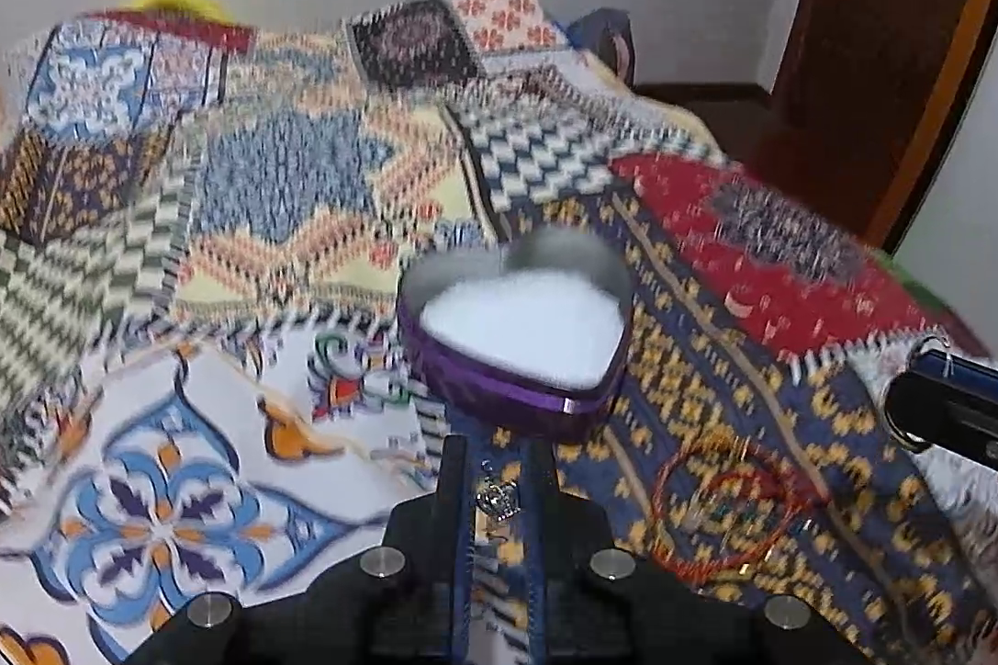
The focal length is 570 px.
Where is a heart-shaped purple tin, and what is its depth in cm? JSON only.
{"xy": [491, 393], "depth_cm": 20.8}
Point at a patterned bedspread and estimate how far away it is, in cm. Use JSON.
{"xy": [175, 398], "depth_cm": 17.9}
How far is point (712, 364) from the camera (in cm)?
23.7
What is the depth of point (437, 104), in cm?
39.8
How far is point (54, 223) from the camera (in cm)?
34.8
